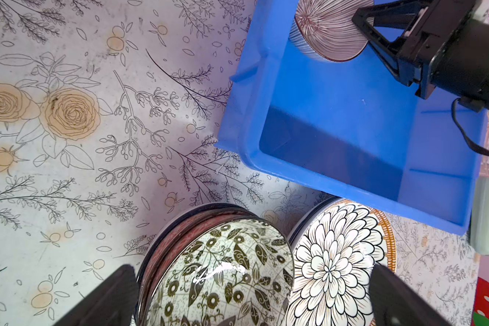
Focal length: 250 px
Moving straight along its axis, the tool tip reaches the level of the blue bin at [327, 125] after 23.9cm.
Compared with the jaws, the blue bin is off to the right.
